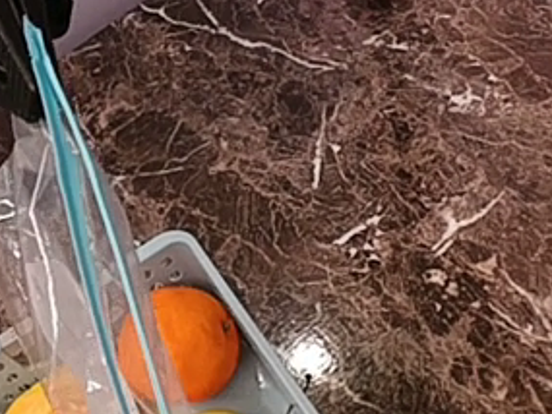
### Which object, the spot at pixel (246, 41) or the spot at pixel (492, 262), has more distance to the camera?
The spot at pixel (246, 41).

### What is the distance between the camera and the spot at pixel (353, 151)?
52.6 centimetres.

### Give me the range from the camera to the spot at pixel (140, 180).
56.9 centimetres.

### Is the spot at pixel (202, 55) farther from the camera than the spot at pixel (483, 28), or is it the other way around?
The spot at pixel (202, 55).

